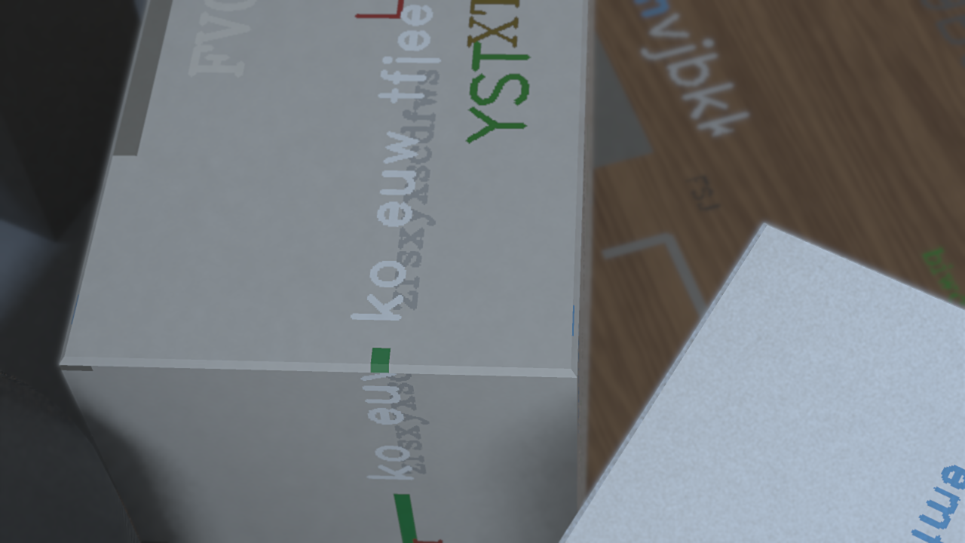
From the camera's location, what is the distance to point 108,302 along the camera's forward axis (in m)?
0.22

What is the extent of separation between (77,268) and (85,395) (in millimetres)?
242

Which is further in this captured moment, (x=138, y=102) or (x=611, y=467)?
(x=138, y=102)

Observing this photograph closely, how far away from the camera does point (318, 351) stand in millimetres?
211

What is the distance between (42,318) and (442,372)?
0.26m

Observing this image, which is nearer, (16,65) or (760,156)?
(16,65)

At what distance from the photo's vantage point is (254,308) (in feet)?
0.71

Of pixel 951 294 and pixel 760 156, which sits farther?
pixel 760 156

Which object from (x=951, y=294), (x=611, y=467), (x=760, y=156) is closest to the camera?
(x=611, y=467)

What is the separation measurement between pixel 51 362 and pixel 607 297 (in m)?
0.15

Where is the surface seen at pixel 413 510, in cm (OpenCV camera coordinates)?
(-1.0, 3.4, 24.0)

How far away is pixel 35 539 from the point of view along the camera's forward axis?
190 mm

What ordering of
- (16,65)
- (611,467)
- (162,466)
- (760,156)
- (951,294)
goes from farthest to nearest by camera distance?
1. (760,156)
2. (951,294)
3. (16,65)
4. (162,466)
5. (611,467)

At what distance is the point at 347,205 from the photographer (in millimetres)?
224

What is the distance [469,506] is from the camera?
0.779ft

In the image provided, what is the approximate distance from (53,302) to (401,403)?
0.25 m

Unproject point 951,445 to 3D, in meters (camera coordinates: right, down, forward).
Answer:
(0.052, 0.019, 0.184)

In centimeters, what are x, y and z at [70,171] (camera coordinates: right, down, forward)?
(-11.2, -2.7, 45.2)

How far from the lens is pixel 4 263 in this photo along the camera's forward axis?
45.4 centimetres

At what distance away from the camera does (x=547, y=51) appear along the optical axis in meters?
0.24

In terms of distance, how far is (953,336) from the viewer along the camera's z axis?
0.19 metres

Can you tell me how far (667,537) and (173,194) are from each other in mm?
88

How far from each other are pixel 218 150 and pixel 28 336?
0.23m
